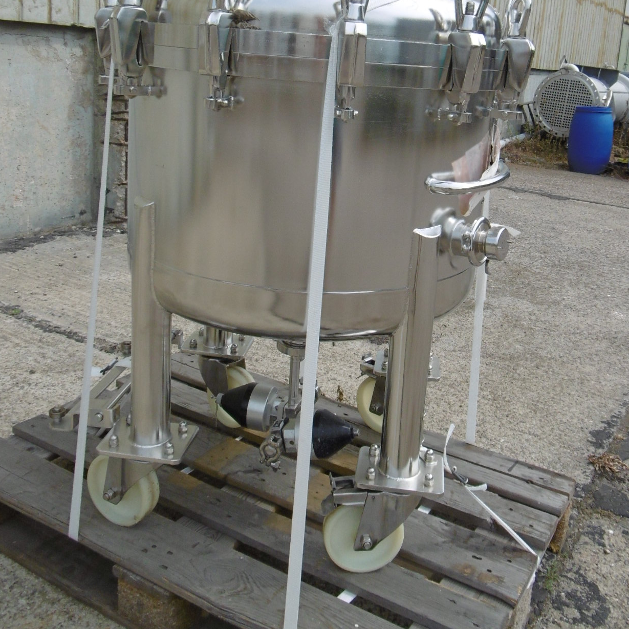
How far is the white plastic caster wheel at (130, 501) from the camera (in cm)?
142.6
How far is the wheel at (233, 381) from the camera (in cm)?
184.1
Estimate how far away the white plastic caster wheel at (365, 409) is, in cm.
187.3
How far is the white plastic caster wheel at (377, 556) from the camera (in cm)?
134.1
